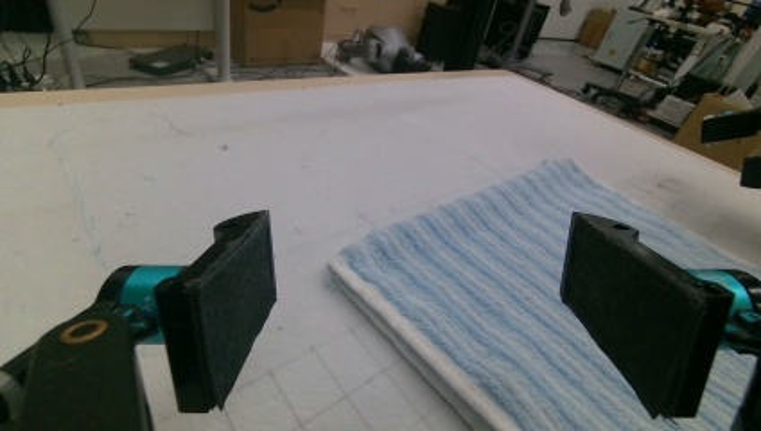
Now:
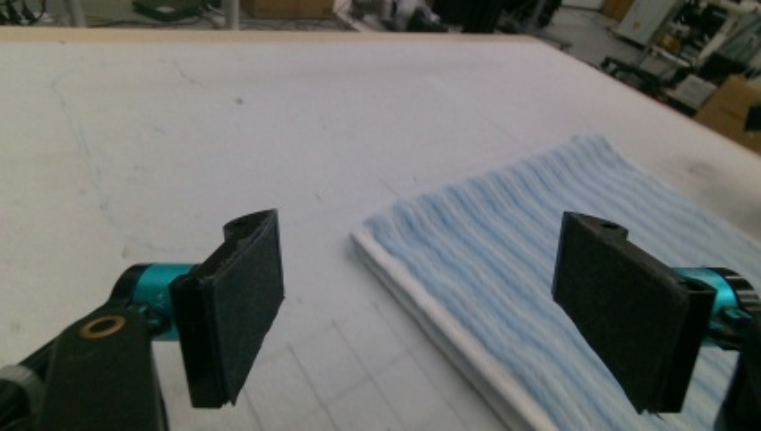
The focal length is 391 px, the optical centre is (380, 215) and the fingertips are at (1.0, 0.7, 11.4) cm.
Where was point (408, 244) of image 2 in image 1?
[382, 270]
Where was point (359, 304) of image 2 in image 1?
[336, 329]
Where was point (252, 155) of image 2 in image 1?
[236, 196]
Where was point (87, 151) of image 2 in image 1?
[81, 202]
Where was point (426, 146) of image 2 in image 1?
[401, 178]
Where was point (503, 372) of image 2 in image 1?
[471, 383]
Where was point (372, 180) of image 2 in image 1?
[349, 213]
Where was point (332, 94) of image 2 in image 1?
[313, 136]
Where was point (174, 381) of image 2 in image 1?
[161, 409]
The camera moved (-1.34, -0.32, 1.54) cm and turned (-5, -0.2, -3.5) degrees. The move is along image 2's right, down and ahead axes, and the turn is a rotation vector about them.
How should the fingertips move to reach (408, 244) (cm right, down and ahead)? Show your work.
Same point in image 1: (382, 270)
Lens distortion: small
Without the rotation = (382, 270) rotated by (5, 0.2, 3.5) degrees = (381, 236)
Shift in x = 381 - 408 = -27 px
Pixels from centre = 381 - 380 = 1 px
Depth = (focal length · move right - pixels from centre · move ahead) / shift = (391 · (-1.34) - 1 · 1.54) / (-27) = (-523.94 - 1.54) / (-27) = -525.48 / (-27) = 19.5 cm
Right of the camera = (x - centre x) · depth / focal length = (408 - 380) · 19.5 / 391 = 1.4 cm
Down from the camera = (y - centre y) · depth / focal length = (244 - 215) · 19.5 / 391 = 1.4 cm
Offset = (right, down, depth) - fingertips = (1.4, 1.4, 19.5) - (1.0, 0.7, 11.4) = (0.4, 0.7, 8.1) cm
Would closing now pinch that exact spot? no
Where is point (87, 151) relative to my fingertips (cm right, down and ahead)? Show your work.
Same point in image 1: (81, 202)
Lens distortion: small
Without the rotation = (81, 202) rotated by (5, 0.2, 3.5) degrees = (83, 149)
Shift in x = 83 - 87 = -4 px, too small to triangulate
Depth ≈ 18.9 cm
Right of the camera ≈ -14.4 cm
Down from the camera ≈ -3.1 cm
Offset = (right, down, depth) - fingertips = (-14.4, -3.1, 18.9) - (1.0, 0.7, 11.4) = (-15.4, -3.8, 7.5) cm
Would closing now pinch that exact spot? no
